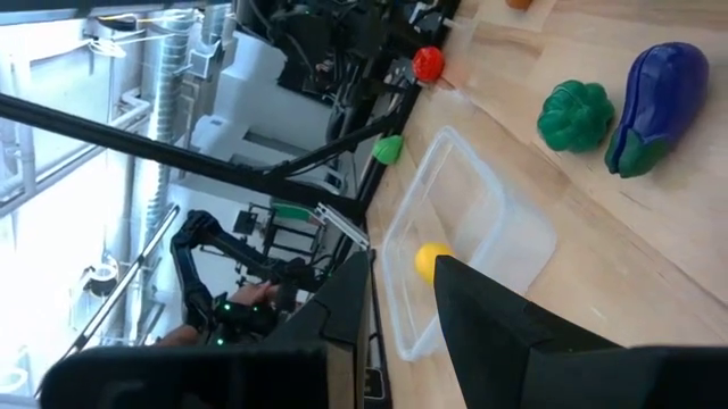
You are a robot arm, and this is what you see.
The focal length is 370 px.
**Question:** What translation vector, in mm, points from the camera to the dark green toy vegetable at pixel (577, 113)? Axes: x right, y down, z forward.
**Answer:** (145, -63, 244)

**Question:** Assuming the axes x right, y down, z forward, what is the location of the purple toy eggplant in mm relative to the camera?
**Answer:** (164, -72, 194)

